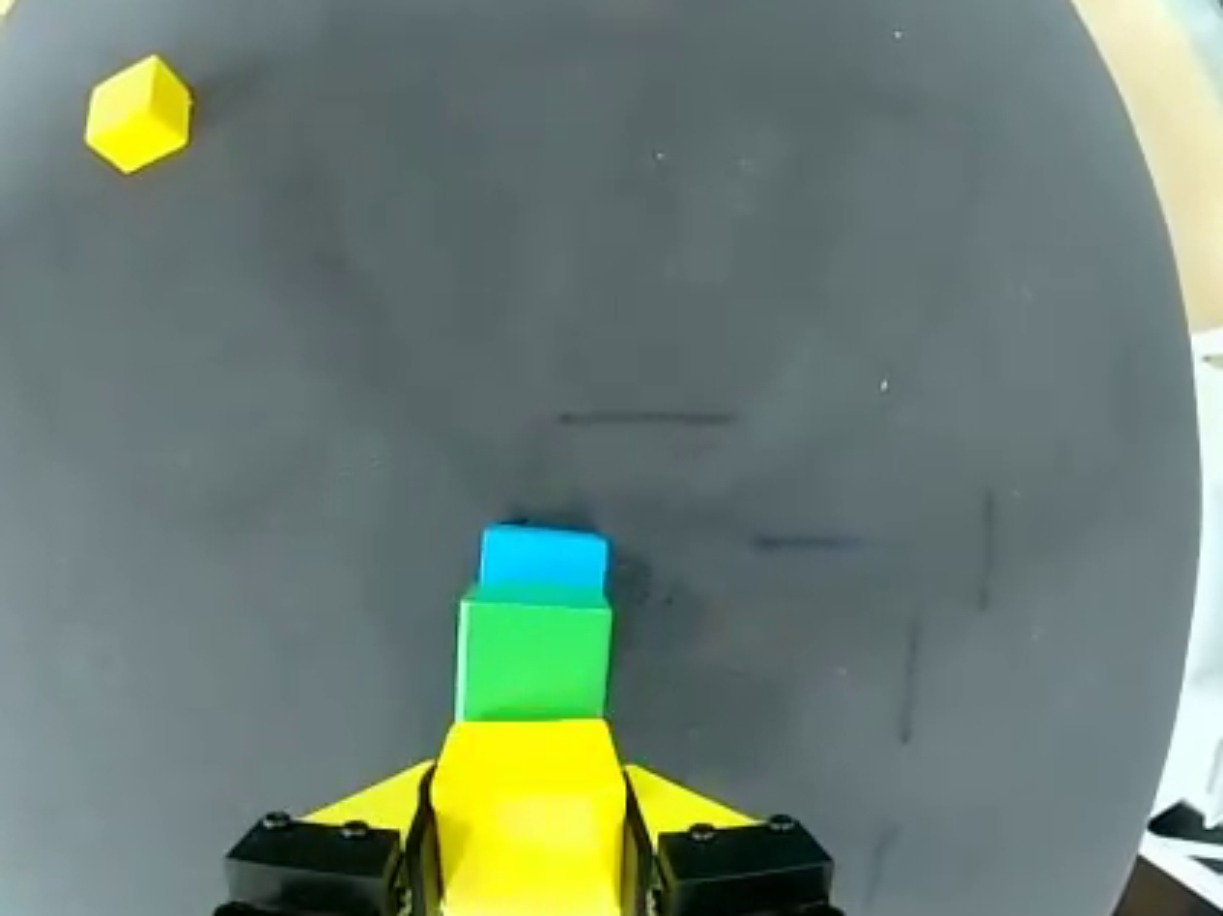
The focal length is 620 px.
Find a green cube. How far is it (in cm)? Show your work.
Position in the image: (528, 642)
Edge pixels: (459, 653), (607, 653)
Apparent size = 607 - 459 = 148 px
Actual size ≈ 2.9 cm
Depth = focal length · actual size / apparent size = 620 · 2.9 / 148 = 12.1 cm
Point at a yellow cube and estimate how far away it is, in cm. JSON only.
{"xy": [523, 789], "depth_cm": 8.9}
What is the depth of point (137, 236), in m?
0.163
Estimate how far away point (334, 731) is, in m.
0.179
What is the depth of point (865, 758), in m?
0.181
